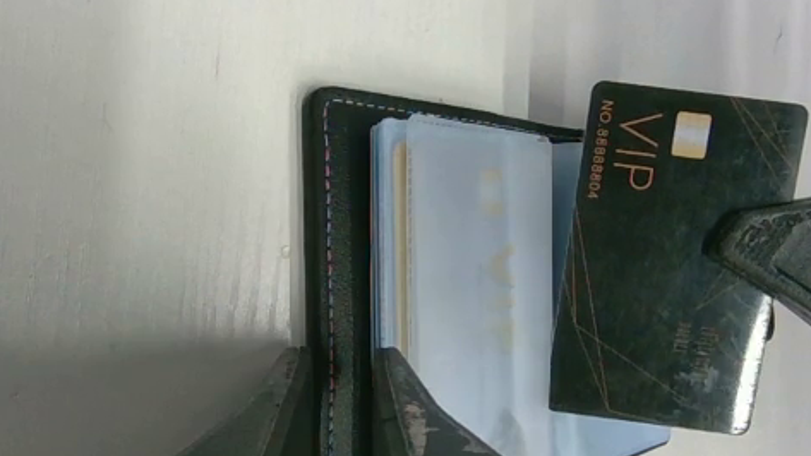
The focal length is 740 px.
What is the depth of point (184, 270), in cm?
13.5
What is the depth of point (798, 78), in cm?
35.3
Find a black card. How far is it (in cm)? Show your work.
Location: (693, 153)
Edge pixels: (649, 421), (701, 92)
Span in pixels = √((701 - 649)² + (421 - 92)²) = 333 px
Physical span ≈ 8.4 cm
Distance = focal length · physical span / span in pixels = 740 · 8.4 / 333 = 18.7 cm
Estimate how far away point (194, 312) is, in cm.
13.6
